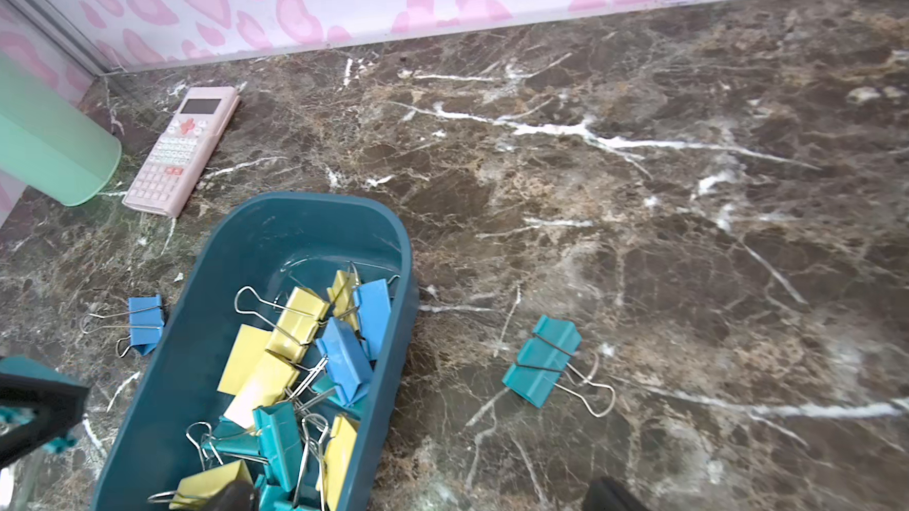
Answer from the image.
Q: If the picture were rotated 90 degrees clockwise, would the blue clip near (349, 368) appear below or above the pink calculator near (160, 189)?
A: below
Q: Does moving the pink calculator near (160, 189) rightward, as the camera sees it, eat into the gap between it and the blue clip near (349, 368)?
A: yes
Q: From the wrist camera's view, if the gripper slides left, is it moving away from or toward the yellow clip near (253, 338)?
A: toward
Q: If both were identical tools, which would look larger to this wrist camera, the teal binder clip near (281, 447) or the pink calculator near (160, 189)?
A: the teal binder clip
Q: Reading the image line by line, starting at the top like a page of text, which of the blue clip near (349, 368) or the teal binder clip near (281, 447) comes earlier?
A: the blue clip
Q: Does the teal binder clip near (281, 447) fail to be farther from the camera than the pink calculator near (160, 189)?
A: yes
